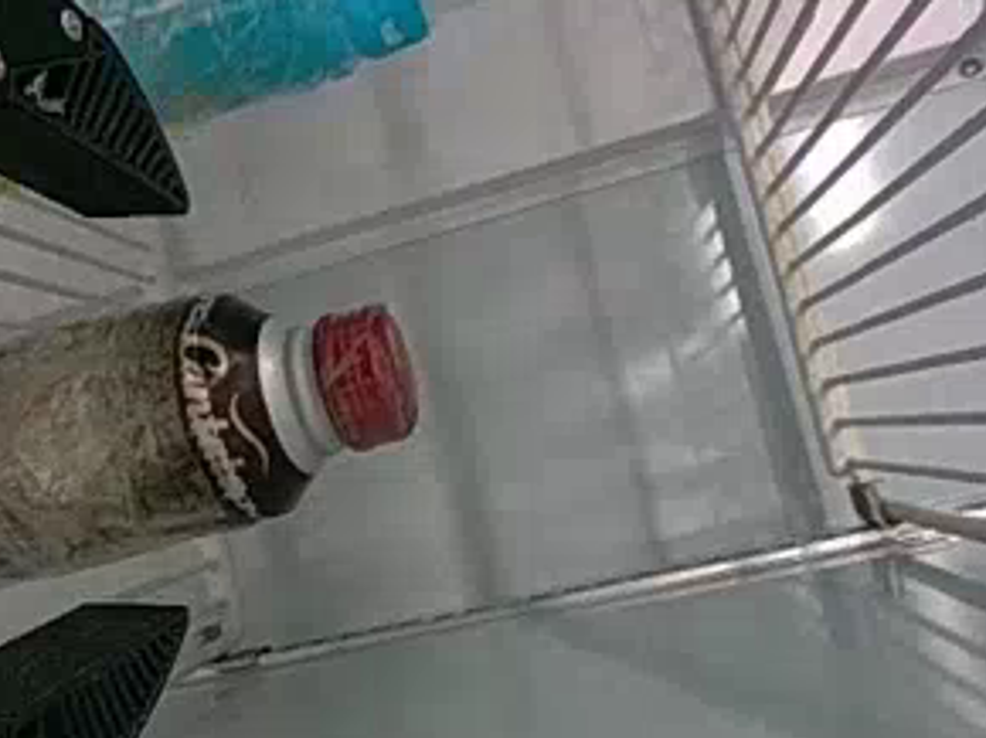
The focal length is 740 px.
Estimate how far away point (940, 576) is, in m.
0.229
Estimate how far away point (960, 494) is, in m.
0.287
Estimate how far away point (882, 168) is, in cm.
32.4
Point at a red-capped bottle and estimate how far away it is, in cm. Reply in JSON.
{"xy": [137, 433], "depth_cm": 17.9}
